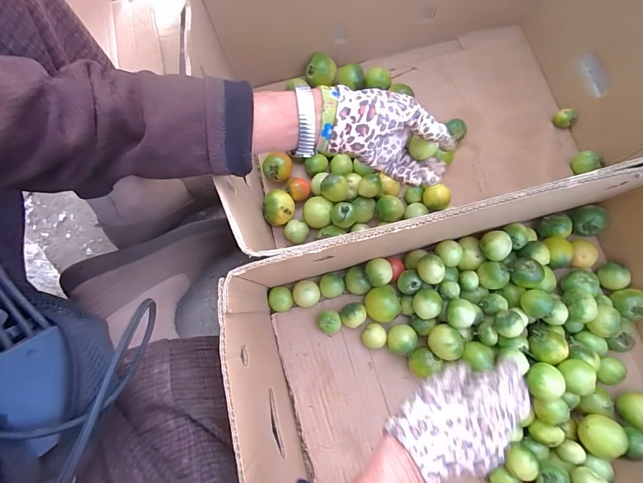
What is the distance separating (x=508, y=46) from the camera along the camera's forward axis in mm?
569

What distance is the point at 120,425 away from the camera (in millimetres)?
346

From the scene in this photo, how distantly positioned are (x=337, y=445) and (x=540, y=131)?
576 mm

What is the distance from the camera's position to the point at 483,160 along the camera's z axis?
554mm

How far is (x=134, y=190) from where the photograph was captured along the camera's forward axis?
43.7 cm

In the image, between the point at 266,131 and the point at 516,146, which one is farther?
the point at 516,146

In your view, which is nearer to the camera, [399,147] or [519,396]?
[519,396]

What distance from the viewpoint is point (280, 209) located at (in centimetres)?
48.1

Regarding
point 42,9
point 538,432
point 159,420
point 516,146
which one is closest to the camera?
point 42,9

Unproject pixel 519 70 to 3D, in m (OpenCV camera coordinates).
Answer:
(0.333, -0.288, 0.571)

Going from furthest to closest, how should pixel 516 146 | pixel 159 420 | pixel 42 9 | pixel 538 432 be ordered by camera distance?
pixel 516 146 > pixel 538 432 > pixel 159 420 > pixel 42 9

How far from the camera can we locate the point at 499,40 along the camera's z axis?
570 millimetres

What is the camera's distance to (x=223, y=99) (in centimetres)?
29.4

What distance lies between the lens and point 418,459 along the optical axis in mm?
264

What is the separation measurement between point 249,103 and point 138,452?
0.354 m

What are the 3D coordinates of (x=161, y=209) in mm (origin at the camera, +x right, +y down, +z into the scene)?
(-226, -45, 480)

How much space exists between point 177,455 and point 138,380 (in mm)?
88

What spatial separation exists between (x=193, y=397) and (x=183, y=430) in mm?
33

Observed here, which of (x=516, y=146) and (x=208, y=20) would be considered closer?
(x=208, y=20)

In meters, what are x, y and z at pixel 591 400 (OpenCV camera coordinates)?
(0.348, 0.204, 0.437)

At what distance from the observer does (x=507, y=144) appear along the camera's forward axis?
1.828ft

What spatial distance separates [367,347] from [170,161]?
1.134ft

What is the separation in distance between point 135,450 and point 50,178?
0.269 meters
